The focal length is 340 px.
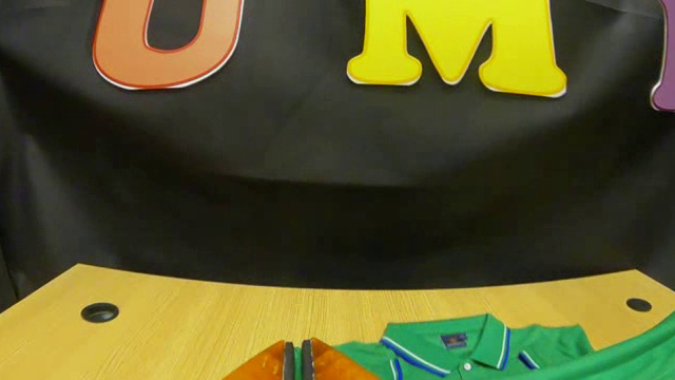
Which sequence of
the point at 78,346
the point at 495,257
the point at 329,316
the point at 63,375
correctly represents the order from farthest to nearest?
the point at 495,257 > the point at 329,316 > the point at 78,346 > the point at 63,375

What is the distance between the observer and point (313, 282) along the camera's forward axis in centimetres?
54.7

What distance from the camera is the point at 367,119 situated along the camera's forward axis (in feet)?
1.562

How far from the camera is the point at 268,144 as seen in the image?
1.608 feet

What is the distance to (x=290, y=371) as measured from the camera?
0.343ft

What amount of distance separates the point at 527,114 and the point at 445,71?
14.7 centimetres

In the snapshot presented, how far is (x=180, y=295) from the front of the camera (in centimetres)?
42.9

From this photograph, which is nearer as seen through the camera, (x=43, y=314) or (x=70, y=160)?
(x=43, y=314)

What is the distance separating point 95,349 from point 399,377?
342 mm

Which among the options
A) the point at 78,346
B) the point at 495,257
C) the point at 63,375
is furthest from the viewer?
the point at 495,257

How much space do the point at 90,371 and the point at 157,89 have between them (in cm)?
47.6

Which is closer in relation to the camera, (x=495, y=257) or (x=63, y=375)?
(x=63, y=375)

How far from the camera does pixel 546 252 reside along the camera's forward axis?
1.688 ft

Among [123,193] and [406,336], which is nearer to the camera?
[406,336]

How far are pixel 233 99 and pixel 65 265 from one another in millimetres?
521

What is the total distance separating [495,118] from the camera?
0.454 metres

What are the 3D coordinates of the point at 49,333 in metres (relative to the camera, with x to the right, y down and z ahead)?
(-0.354, 0.204, 0.269)

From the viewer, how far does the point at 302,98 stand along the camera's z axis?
1.570 feet

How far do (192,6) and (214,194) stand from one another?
1.231ft

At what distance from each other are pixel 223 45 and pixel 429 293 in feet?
1.789

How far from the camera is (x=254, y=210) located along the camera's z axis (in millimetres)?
516

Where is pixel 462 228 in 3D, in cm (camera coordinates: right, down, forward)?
(19.9, 6.7, 50.6)

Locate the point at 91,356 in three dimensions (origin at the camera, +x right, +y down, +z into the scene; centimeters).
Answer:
(-26.9, 21.3, 25.9)
